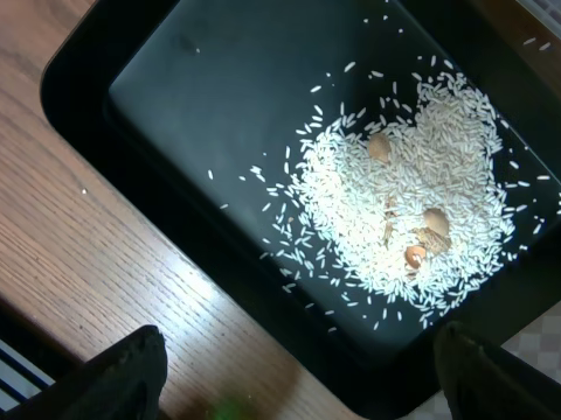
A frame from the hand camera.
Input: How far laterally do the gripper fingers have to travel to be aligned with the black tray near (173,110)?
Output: Left 2.9 in
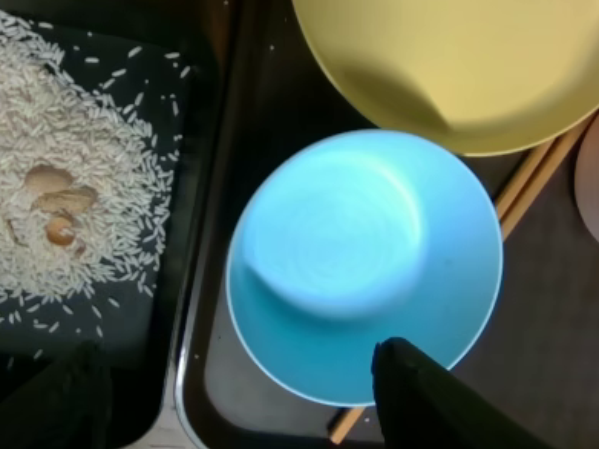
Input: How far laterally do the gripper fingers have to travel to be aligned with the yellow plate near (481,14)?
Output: Right 4.7 in
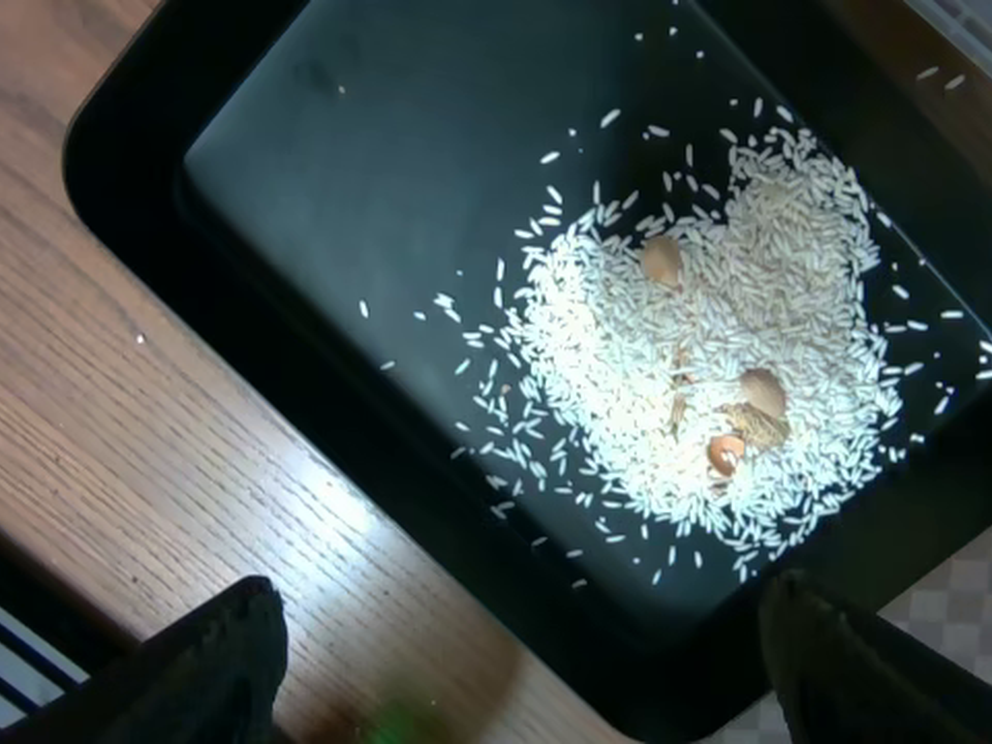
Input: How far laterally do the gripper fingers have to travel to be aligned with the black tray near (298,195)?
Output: Left 2.9 in
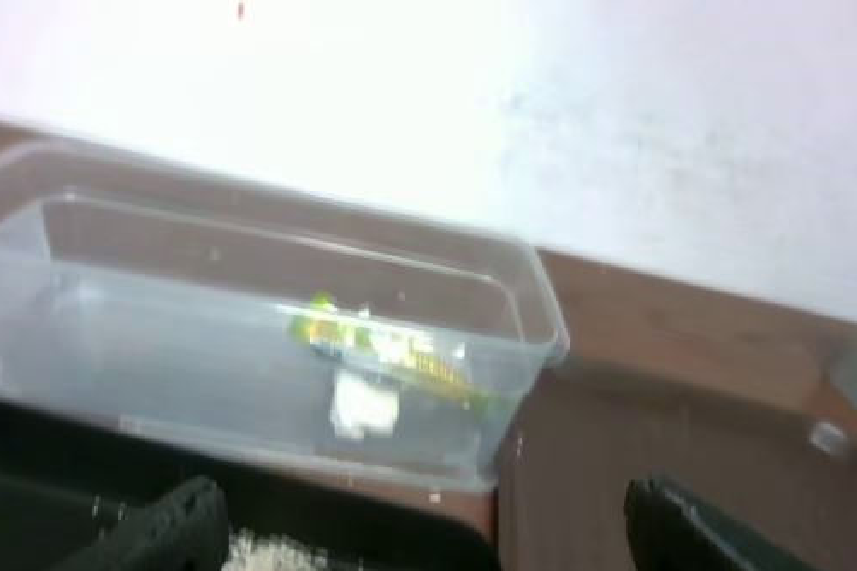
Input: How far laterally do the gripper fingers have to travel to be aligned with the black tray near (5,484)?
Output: Left 7.6 in
